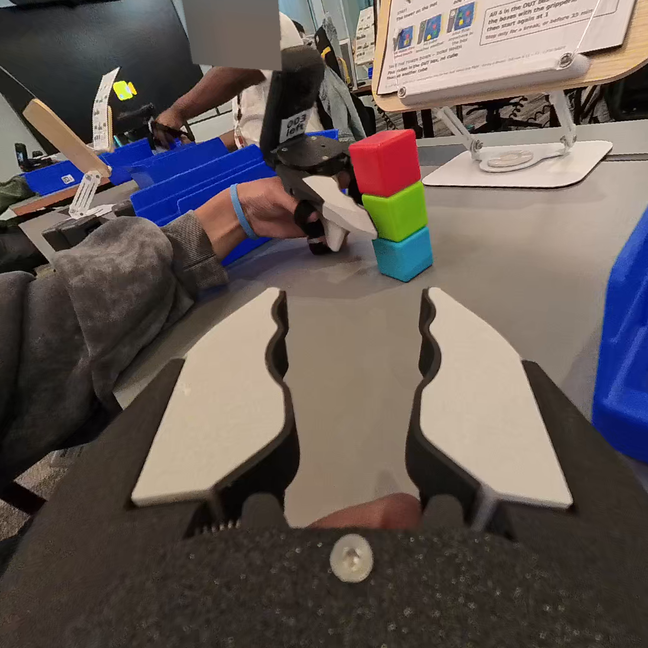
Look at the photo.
Question: what depth is the spot at pixel (500, 143) at
Use cm.
Answer: Approx. 58.4 cm

Question: Am I right that the spot at pixel (422, 303) is closer to the camera than the spot at pixel (394, 303), or not? Answer yes or no.
Answer: Yes

Question: camera to the spot at pixel (646, 97) distance pls
Use cm.
Answer: Approx. 125.7 cm

Question: Relative to the camera, is the spot at pixel (589, 97) nearer than the spot at pixel (253, 286)? Answer yes or no.
Answer: No

